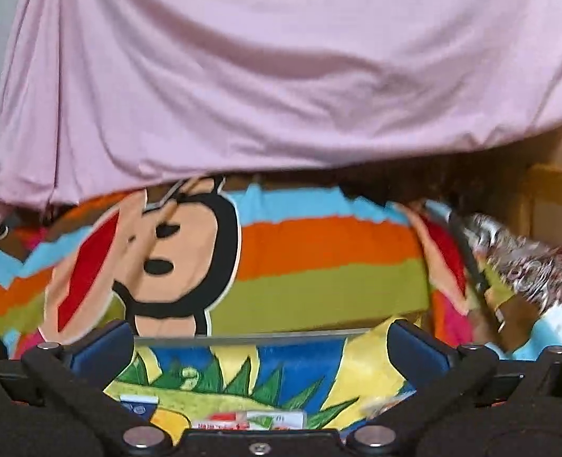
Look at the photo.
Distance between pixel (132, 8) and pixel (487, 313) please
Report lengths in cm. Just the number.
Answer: 86.6
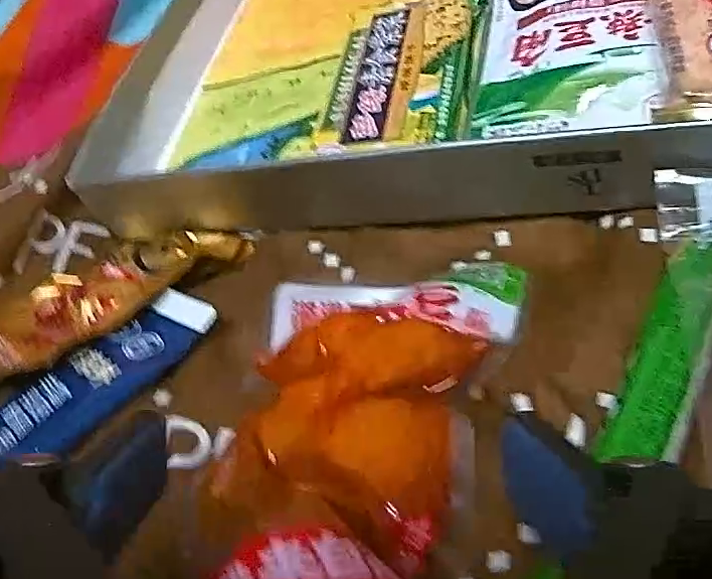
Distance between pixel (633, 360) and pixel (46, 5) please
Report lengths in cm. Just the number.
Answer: 31.2
